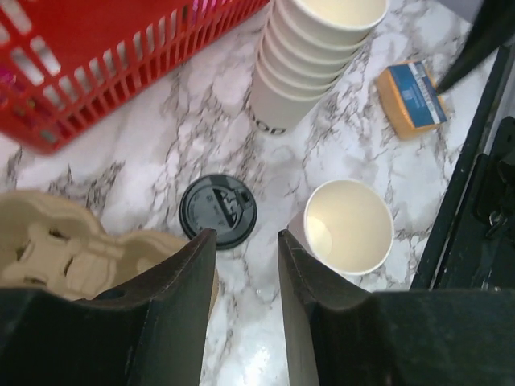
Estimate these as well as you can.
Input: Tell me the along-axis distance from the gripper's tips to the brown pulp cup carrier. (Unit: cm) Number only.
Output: 7.6
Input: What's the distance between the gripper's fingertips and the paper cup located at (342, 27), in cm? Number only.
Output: 17.2
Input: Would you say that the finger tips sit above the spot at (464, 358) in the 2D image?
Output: yes
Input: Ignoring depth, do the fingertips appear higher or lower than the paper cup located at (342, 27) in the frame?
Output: lower
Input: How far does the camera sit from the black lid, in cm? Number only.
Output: 35.7
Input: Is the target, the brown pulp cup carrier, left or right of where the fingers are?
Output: left
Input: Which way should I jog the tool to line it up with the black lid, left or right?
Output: left
